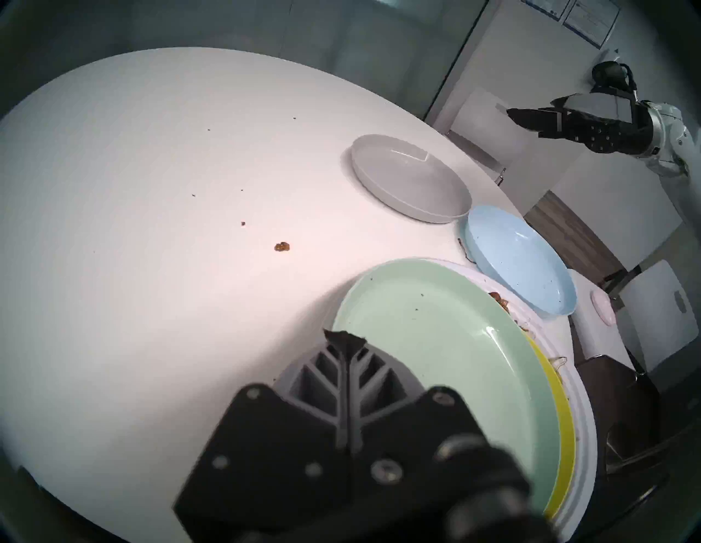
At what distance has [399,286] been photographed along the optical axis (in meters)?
0.199

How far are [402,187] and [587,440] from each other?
0.348 m

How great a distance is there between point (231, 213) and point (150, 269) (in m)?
0.084

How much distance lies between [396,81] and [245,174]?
136.5cm

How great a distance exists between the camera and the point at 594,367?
821 millimetres

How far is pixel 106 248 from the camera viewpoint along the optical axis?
0.548 ft

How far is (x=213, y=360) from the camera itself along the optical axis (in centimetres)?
15.3

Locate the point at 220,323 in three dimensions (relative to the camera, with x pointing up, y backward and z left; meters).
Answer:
(-0.035, -0.168, 0.084)

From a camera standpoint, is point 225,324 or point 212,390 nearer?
point 212,390

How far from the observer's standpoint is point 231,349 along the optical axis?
0.161m

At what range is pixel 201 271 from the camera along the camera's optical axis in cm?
18.6

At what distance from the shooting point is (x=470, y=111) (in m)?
1.484

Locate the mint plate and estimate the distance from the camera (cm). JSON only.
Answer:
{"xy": [447, 364], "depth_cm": 18.7}

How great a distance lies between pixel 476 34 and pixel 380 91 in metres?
0.804

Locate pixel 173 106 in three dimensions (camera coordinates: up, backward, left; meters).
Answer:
(0.217, -0.307, 0.233)

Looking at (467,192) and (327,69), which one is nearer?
(467,192)

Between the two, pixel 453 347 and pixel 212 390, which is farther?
pixel 453 347

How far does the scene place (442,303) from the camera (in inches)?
8.32
